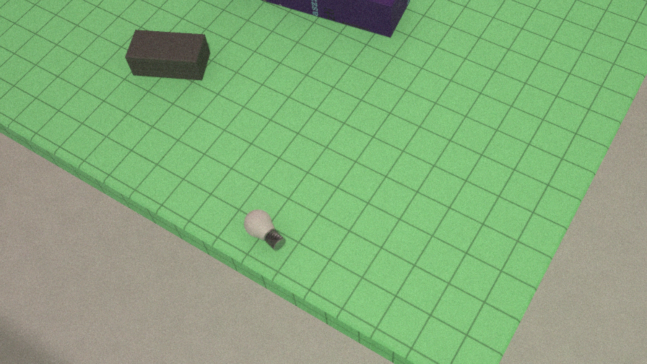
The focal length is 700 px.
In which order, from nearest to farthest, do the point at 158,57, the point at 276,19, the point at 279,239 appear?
1. the point at 279,239
2. the point at 158,57
3. the point at 276,19

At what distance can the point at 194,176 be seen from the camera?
0.566 meters

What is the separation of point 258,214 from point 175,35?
196 mm

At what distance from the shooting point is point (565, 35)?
0.618 metres

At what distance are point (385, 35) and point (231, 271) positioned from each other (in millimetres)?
971

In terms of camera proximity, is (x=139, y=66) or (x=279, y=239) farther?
(x=139, y=66)

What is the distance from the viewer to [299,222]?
538 mm

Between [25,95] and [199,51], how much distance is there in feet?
0.535

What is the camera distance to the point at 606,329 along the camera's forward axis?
1391 mm

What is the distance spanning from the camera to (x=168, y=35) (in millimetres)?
612

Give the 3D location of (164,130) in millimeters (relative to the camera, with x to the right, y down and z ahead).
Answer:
(-135, -44, 592)

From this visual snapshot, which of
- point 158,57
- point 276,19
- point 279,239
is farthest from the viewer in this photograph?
point 276,19

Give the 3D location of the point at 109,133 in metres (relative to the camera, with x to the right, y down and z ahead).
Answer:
(-0.182, -0.041, 0.594)

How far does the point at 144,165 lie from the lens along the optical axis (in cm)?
57.5

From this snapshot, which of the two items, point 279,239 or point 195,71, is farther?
point 195,71

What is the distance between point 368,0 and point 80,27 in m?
0.275

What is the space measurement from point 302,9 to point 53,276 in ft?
3.648

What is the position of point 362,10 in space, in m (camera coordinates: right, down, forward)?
(0.034, -0.151, 0.615)

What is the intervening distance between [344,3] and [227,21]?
114mm

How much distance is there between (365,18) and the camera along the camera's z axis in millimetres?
622

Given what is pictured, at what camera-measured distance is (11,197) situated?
164.3 centimetres

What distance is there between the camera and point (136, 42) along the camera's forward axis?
2.003ft
